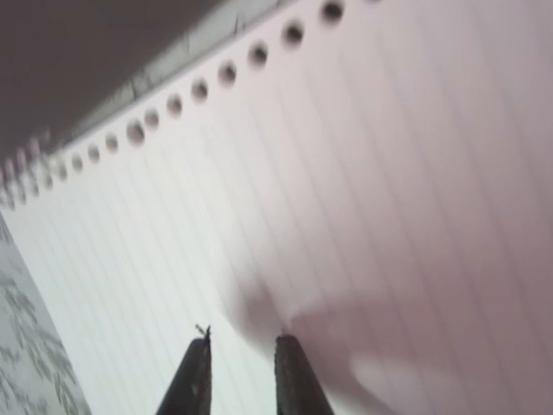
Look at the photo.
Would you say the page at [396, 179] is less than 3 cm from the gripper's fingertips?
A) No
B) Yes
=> A
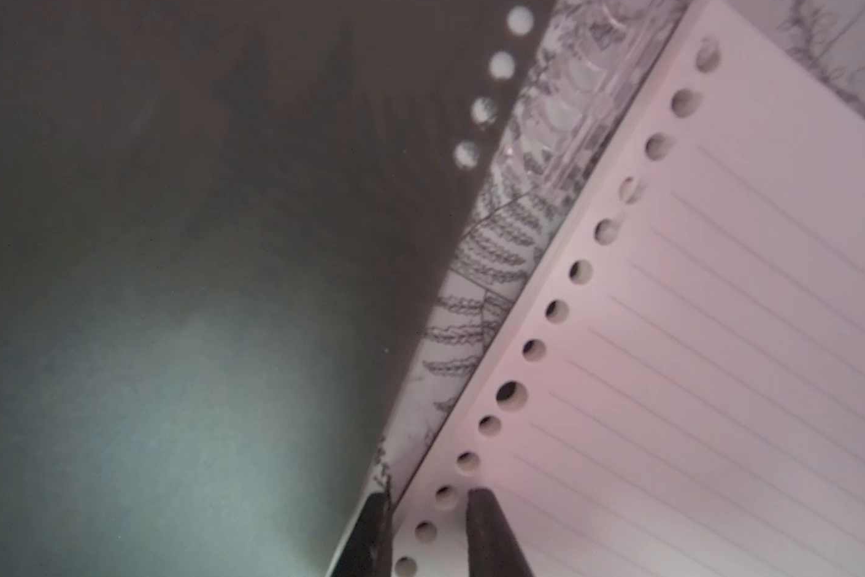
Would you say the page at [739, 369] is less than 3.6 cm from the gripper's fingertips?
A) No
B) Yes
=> A
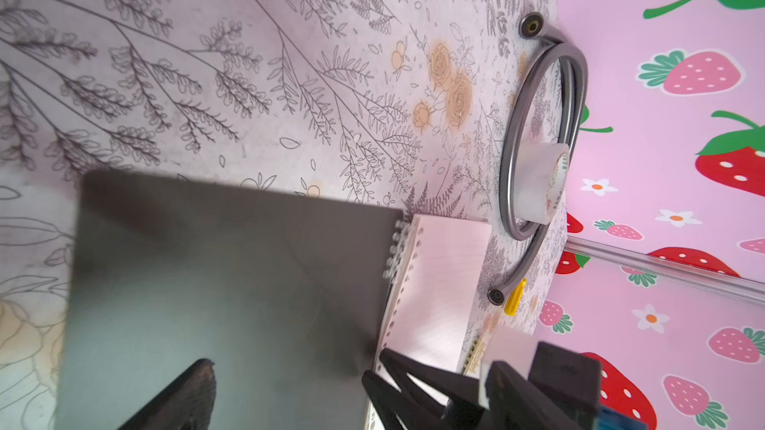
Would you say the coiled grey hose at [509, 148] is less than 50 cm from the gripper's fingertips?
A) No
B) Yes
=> B
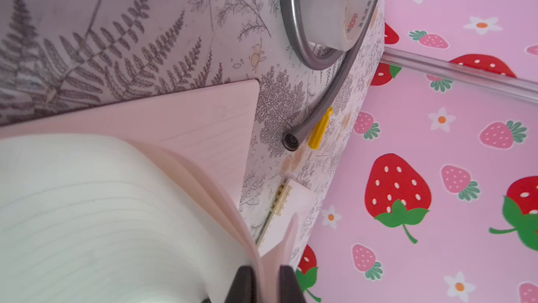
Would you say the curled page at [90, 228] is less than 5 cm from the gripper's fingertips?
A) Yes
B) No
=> B
